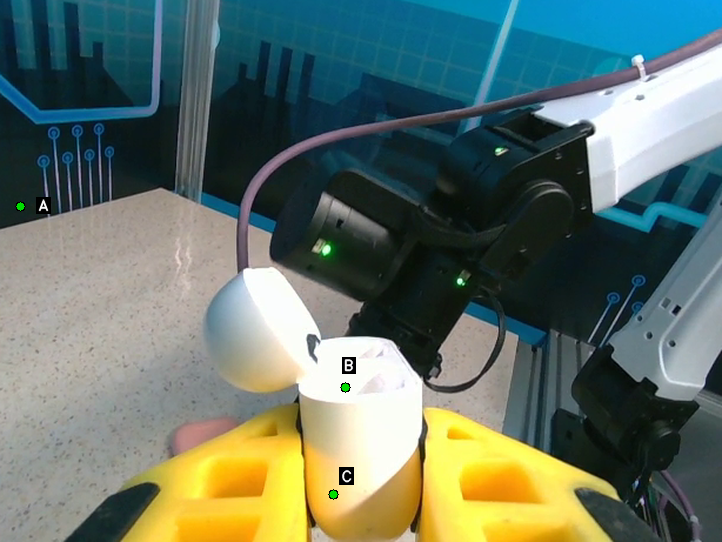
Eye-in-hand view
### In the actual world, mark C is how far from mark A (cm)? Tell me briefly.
75.1 cm or so.

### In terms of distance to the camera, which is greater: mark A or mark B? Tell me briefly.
Mark A is the more distant one.

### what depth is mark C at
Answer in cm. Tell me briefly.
Estimated at 7.2 cm.

